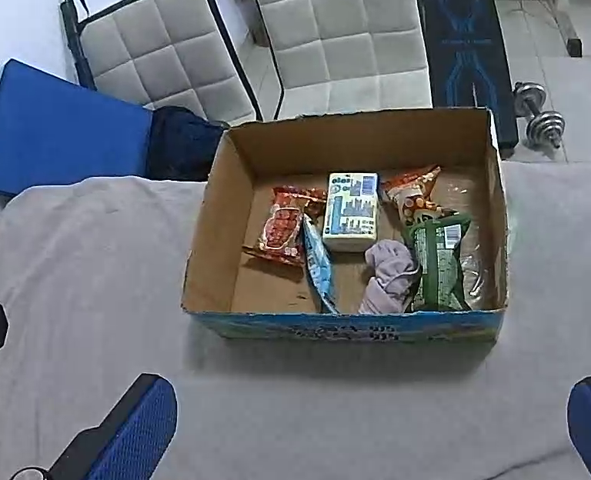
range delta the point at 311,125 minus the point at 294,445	88 millimetres
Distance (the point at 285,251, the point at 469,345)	242 millimetres
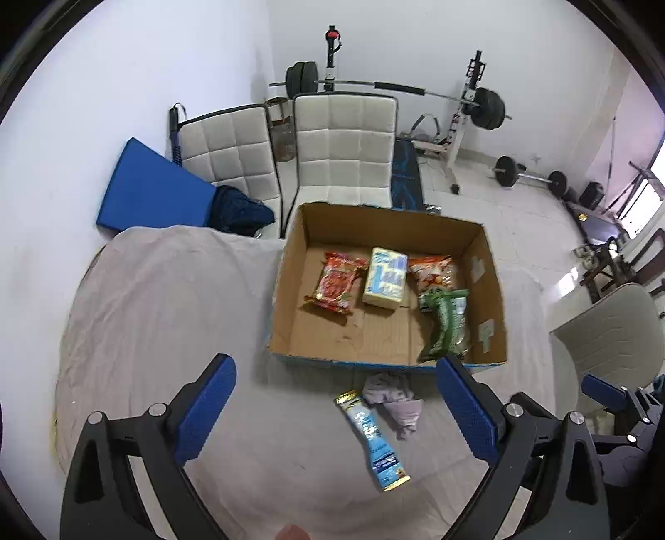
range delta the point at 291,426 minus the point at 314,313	-90 millimetres
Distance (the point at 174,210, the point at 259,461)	785 millimetres
